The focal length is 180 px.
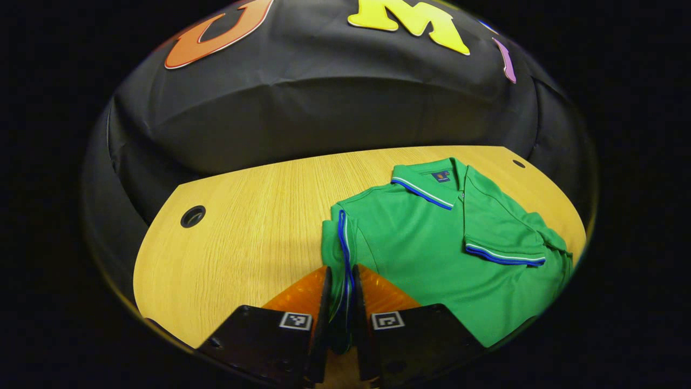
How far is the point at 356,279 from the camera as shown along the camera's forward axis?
0.381 feet

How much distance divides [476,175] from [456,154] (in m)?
0.115

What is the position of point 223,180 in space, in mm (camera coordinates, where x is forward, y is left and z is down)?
(273, 233, -38)

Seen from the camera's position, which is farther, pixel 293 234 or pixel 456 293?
pixel 293 234

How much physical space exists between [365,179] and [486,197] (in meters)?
0.200

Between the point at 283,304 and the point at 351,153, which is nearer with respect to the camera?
the point at 283,304

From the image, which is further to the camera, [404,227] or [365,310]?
[404,227]

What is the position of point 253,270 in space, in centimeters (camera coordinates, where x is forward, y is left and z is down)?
(13.6, 8.7, 7.8)

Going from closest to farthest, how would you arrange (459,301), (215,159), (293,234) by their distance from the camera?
(459,301)
(293,234)
(215,159)

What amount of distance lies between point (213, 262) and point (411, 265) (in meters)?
0.208

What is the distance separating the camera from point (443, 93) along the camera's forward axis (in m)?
0.274

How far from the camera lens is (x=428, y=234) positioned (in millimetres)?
171

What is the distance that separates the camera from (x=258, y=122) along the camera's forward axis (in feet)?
0.839

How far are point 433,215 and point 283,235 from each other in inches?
6.94

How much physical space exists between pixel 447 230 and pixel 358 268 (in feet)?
0.385

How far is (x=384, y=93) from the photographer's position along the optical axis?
0.871 ft

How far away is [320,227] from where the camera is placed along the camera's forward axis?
7.16 inches

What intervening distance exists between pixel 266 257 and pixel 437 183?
0.249 m

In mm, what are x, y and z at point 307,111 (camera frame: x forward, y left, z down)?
(266, 66, -175)

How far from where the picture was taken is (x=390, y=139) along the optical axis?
34.2 cm

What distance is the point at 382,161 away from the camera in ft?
0.991

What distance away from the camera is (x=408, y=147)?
354 millimetres

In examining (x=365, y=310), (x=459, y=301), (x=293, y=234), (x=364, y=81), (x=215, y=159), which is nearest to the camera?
(x=365, y=310)
